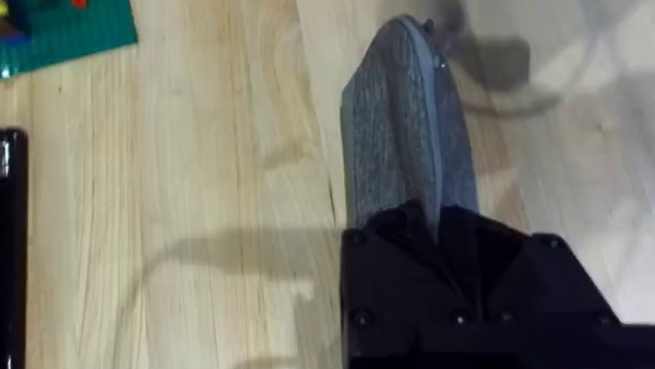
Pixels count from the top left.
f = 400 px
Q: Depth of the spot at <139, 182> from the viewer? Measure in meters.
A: 0.294 meters
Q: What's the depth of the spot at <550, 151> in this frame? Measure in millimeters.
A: 297 millimeters
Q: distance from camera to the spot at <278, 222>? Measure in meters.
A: 0.286 meters
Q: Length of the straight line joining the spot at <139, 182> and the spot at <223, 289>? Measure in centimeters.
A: 10.1 centimeters
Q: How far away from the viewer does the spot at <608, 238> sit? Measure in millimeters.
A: 281 millimeters
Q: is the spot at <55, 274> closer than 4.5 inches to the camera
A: no
